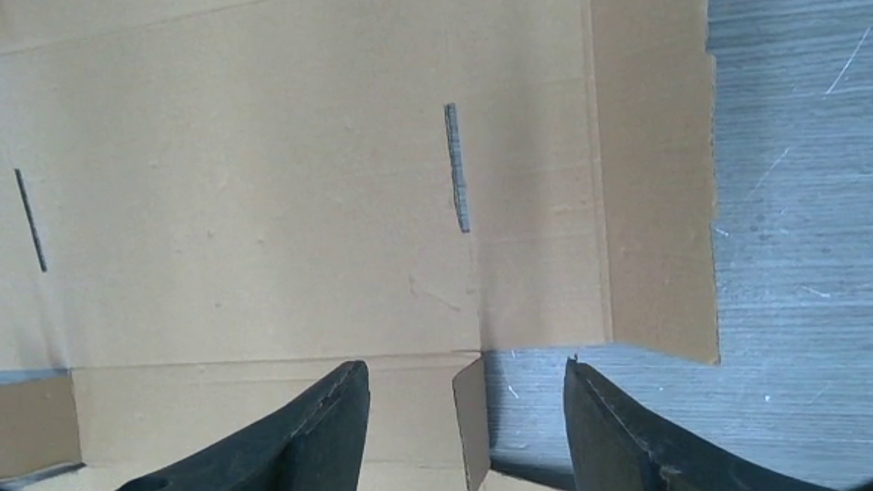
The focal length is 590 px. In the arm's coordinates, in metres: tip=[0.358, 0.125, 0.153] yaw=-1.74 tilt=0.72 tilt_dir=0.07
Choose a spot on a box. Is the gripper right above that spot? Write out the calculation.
Box: at (293, 155)
Where the gripper would land: (525, 286)
Gap right in the image: about -0.117 m
Gap up in the image: about 0.064 m
Image right, in the arm's axes = (cos(yaw), sin(yaw)) = (cos(-1.74), sin(-1.74)) = (-0.168, -0.986)
Image up, in the arm's axes = (-sin(yaw), cos(yaw)) = (0.986, -0.168)
Move = gap right * image right + gap up * image up = -0.117 * (-0.168, -0.986) + 0.064 * (0.986, -0.168) = (0.083, 0.105) m
Target = tip + move = (0.358, 0.125) + (0.083, 0.105) = (0.441, 0.230) m
Distance to move = sqrt(0.083^2 + 0.105^2) = 0.134 m
Lined up (within 0.02 m)? 0.134 >= 0.02, so no
